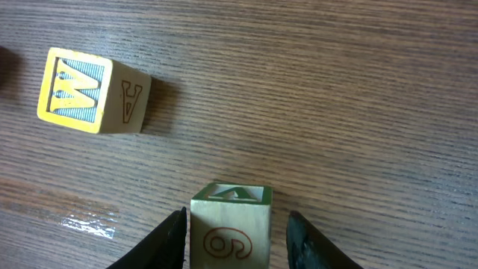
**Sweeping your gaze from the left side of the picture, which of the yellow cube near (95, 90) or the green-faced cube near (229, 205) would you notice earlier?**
the yellow cube

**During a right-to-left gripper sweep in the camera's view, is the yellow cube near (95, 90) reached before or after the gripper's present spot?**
after

